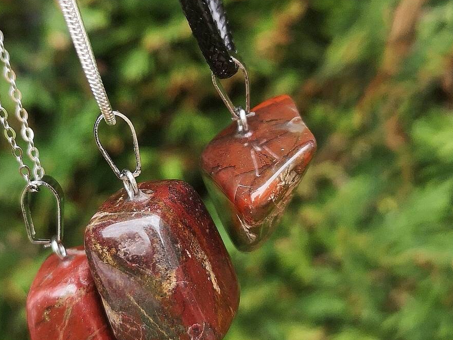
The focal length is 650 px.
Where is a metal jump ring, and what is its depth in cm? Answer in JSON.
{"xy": [229, 101], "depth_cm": 8.5}
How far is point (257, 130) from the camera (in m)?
0.082
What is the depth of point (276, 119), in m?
0.082
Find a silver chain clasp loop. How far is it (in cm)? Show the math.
Location: (115, 168)
Edges: (101, 113), (135, 194)
Size in the image = sqrt((135 - 101)^2 + (194 - 113)^2) = 88 px
Physical size: about 1.1 cm
Distance = focal length * physical size / size in the image = 650 * 1.1 / 88 = 8.1 cm
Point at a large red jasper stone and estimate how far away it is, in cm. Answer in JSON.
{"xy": [161, 270], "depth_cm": 7.4}
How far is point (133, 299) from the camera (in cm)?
7.6
